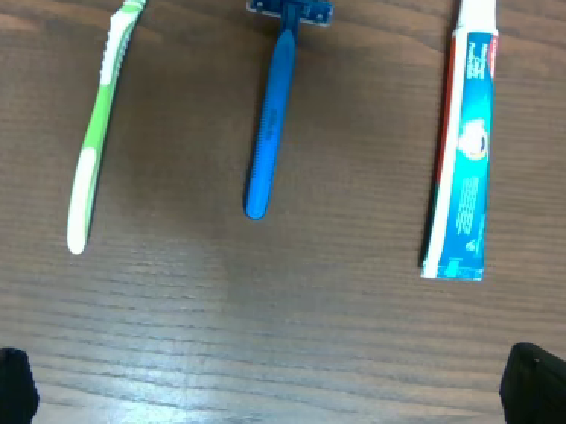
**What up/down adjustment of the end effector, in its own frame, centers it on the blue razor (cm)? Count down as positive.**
-5.0

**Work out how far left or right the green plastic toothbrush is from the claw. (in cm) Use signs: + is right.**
-8.1

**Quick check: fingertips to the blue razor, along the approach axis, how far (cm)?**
18.8

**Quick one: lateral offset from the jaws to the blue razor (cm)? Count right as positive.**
1.7

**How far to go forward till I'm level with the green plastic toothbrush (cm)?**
13.3

